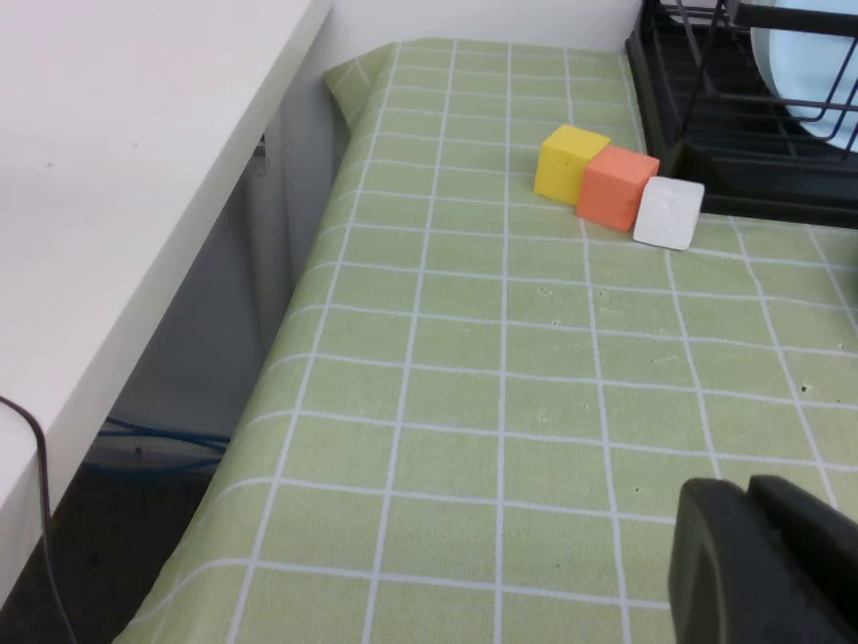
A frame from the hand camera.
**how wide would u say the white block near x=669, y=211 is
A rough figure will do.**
34 mm

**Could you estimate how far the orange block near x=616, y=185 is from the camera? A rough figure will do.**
492 mm

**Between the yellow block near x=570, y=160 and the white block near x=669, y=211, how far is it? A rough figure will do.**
71 mm

